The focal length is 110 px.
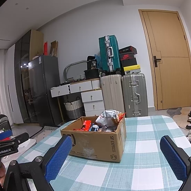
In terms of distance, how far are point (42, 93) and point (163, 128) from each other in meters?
2.364

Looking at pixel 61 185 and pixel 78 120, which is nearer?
pixel 61 185

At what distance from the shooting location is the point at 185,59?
1.693 m

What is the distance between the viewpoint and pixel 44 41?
104.56 inches

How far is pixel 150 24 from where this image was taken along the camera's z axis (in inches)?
72.63

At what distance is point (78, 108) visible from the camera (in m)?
2.077

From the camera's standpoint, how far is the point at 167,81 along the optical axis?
6.286 ft

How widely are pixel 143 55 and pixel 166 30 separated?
95.5 cm

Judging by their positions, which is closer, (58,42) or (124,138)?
(124,138)

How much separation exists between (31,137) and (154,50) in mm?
3143

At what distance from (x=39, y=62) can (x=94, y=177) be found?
2477mm

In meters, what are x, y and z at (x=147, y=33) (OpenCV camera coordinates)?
(1.074, -1.441, 1.897)

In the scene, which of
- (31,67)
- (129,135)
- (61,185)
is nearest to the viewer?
(61,185)

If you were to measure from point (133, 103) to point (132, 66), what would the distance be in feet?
2.079

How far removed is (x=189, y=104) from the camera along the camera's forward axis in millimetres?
1774

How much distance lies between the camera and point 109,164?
0.290 m

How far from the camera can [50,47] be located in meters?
2.614

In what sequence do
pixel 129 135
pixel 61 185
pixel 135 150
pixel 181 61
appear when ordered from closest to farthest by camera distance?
pixel 61 185 < pixel 135 150 < pixel 129 135 < pixel 181 61

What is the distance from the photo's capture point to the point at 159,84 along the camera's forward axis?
1.978 m

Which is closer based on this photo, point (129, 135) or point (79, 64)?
point (129, 135)

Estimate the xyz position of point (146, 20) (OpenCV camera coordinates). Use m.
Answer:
(1.061, -1.824, 1.844)

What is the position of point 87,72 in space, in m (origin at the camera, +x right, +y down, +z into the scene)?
(-0.159, -0.413, 1.918)

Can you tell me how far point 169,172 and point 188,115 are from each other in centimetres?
184.4
